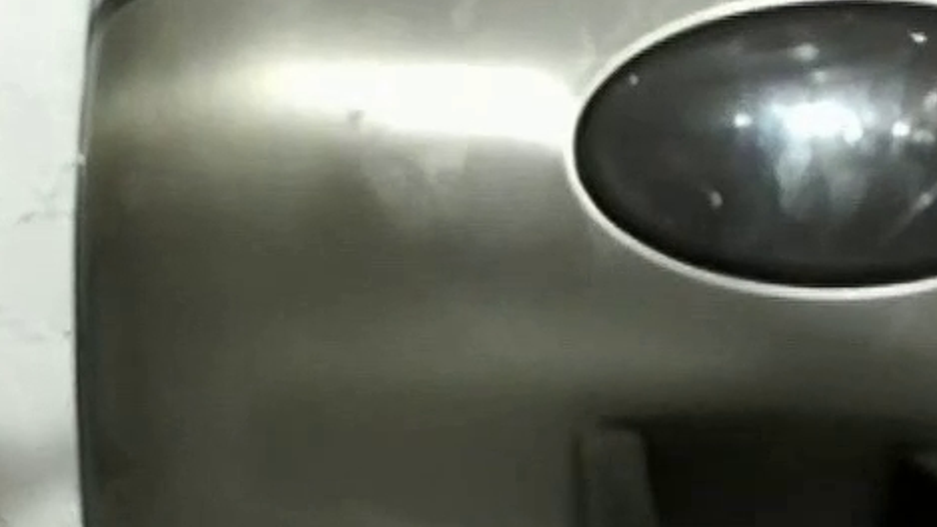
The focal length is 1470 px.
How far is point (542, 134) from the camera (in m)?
0.166
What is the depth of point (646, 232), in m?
0.165
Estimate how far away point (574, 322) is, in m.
0.168
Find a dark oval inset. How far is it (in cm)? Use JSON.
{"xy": [832, 144], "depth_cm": 16.1}
